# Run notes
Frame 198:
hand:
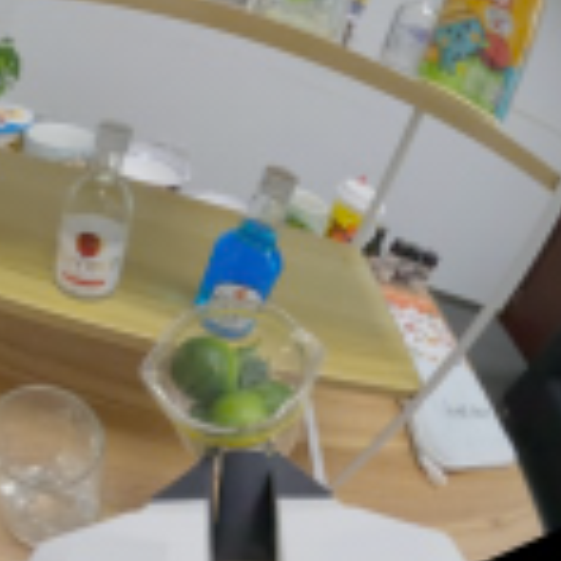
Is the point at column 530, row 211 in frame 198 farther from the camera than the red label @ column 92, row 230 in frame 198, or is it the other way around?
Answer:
The point at column 530, row 211 in frame 198
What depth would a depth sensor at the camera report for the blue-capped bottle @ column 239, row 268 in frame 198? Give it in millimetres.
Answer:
Roughly 219 mm
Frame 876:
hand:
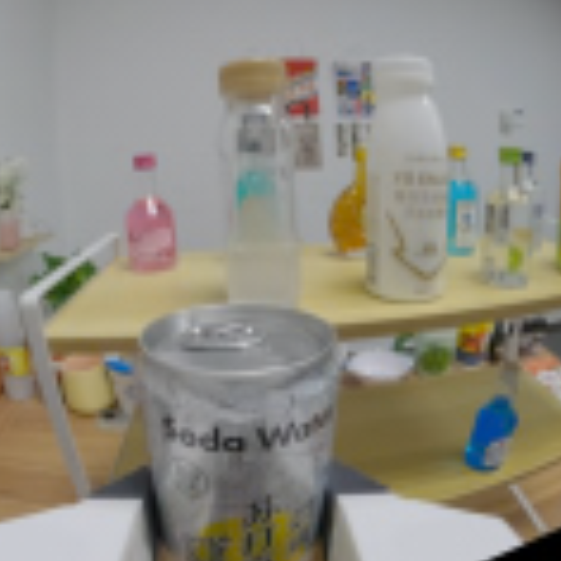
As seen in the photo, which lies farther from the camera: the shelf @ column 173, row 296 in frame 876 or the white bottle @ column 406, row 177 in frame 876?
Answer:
The shelf
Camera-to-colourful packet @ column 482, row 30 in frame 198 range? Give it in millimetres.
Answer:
Roughly 158 mm
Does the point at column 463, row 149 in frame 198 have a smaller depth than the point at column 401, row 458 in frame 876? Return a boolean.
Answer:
False
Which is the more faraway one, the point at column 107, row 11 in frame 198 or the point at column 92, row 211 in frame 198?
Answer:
The point at column 107, row 11 in frame 198
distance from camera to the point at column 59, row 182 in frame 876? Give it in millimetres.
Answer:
Roughly 1881 mm
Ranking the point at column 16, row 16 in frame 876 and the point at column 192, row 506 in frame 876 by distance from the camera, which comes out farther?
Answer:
The point at column 16, row 16 in frame 876
